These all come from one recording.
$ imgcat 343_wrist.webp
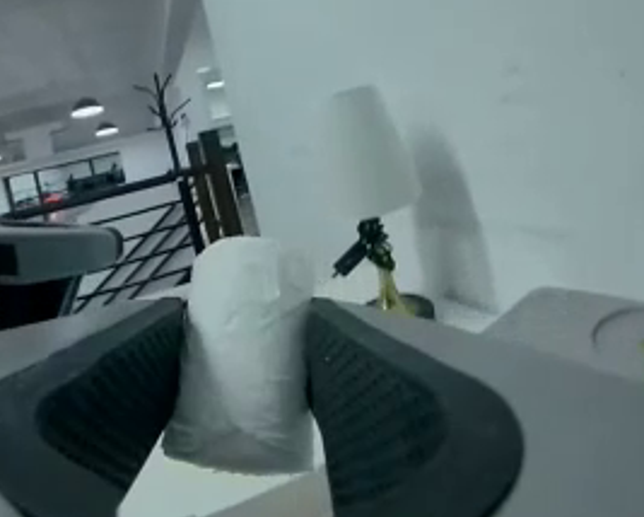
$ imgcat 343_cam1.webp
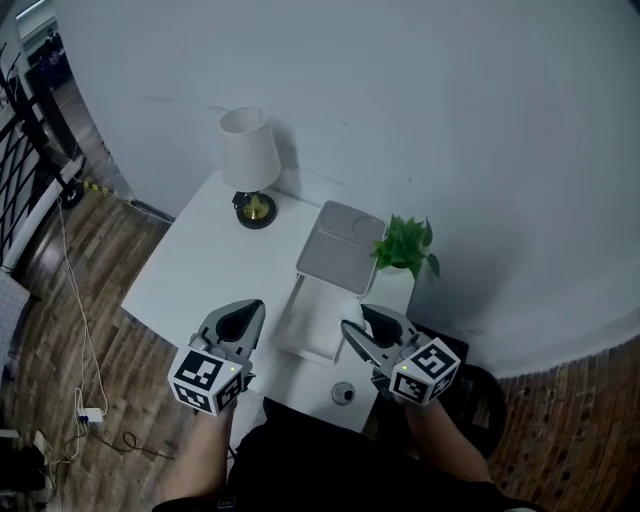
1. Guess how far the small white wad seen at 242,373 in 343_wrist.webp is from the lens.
0.11 m
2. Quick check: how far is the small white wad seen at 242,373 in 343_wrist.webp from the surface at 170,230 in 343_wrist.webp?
3.54 m
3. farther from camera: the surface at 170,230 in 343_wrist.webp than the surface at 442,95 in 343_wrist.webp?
yes
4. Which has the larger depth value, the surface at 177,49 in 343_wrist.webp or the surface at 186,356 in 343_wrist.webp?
the surface at 177,49 in 343_wrist.webp
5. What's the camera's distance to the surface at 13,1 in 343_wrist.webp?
2.32 m
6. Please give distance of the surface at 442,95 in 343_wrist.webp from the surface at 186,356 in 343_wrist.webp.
0.53 m
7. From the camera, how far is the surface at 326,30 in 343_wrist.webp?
0.67 m
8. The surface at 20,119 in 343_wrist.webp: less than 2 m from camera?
no
